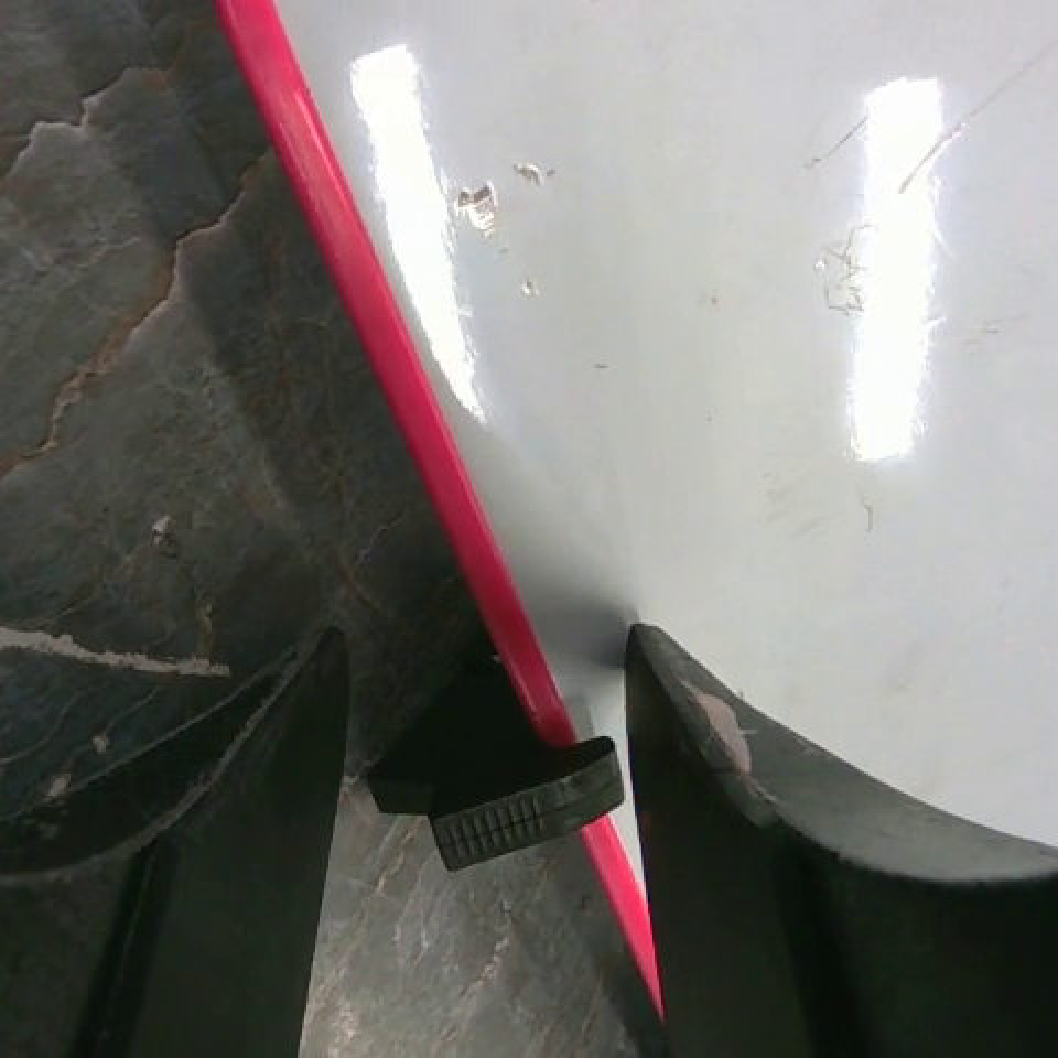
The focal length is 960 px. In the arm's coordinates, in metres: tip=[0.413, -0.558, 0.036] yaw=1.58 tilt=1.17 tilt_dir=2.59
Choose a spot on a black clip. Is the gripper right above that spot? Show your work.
Black clip: at (512, 796)
Going straight down, the gripper lands at: (479, 650)
Offset right in the image ~ 0.001 m
Offset up in the image ~ -0.022 m
Image right, in the arm's axes = (cos(yaw), sin(yaw)) = (cos(1.58), sin(1.58)) = (-0.009, 1.000)
Image up, in the arm's axes = (-sin(yaw), cos(yaw)) = (-1.000, -0.009)
Move = offset right * image right + offset up * image up = 0.001 * (-0.009, 1.000) + (-0.022) * (-1.000, -0.009) = (0.022, 0.001) m
Goal = tip + move = (0.413, -0.558) + (0.022, 0.001) = (0.435, -0.557) m
Length of the move = sqrt(0.022**2 + 0.001**2) = 0.022 m
Lined up (within 0.02 m)? 0.022 >= 0.02, so no
